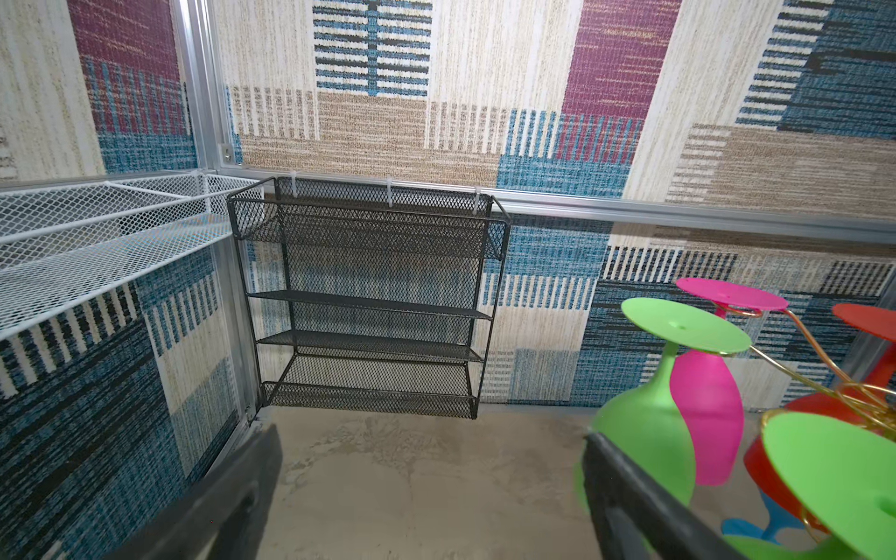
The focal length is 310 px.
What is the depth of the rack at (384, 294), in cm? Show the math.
True span ≈ 44.9 cm
Edges: (244, 288), (496, 305)
Span in the image = √((496 − 244)² + (305 − 288)²) = 253 px
Depth = focal length × true span / span in the image = 310 × 44.9 / 253 = 55.0 cm
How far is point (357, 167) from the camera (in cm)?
49.1
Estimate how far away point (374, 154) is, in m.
0.485
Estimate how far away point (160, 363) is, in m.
0.405
